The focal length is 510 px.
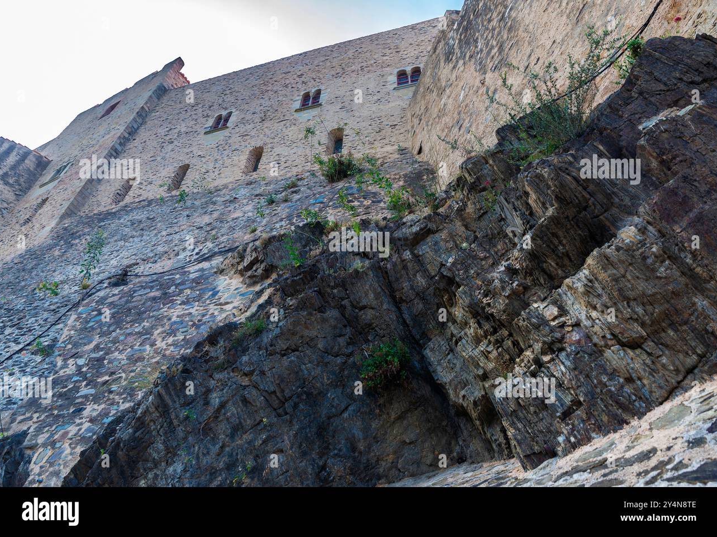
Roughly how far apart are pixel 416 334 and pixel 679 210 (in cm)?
302

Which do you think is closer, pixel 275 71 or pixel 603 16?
pixel 603 16

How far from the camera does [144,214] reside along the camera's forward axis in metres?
12.7

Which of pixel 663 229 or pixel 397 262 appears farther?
pixel 397 262

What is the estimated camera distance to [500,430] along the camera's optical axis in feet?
15.1

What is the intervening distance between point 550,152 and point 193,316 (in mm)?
5502

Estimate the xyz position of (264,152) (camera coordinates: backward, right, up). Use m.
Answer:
(-13.53, -2.48, 3.06)

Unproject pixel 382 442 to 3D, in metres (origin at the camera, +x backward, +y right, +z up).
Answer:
(-5.14, 0.24, -1.74)

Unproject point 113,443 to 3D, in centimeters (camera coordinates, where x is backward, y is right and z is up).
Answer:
(-542, -258, -184)

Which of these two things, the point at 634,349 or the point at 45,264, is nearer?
the point at 634,349

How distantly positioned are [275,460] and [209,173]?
10.1m

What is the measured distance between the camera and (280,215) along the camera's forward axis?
33.5 ft

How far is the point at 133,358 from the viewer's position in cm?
734

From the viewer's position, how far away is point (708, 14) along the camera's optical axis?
176 inches

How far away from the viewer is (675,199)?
3.61m

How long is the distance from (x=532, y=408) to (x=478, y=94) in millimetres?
6237

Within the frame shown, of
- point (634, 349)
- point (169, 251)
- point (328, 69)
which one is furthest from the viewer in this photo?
point (328, 69)

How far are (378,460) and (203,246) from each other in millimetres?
6390

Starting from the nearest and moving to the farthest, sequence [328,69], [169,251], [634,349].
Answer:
[634,349]
[169,251]
[328,69]

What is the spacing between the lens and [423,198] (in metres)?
8.26

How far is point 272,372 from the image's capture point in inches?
220

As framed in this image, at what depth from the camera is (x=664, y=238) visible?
354cm

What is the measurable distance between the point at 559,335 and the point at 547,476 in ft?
3.51
